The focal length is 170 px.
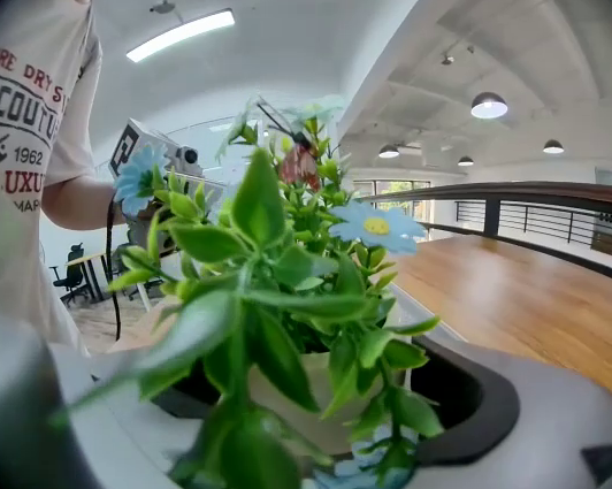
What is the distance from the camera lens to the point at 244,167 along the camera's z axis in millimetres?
2355

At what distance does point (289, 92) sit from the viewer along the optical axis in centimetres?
217.8

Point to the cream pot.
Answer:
(308, 426)

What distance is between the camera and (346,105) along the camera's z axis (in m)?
1.834

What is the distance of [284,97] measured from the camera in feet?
7.180

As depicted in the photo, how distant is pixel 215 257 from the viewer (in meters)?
0.095

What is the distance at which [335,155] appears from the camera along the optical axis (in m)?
2.368

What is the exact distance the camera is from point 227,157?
2361 millimetres
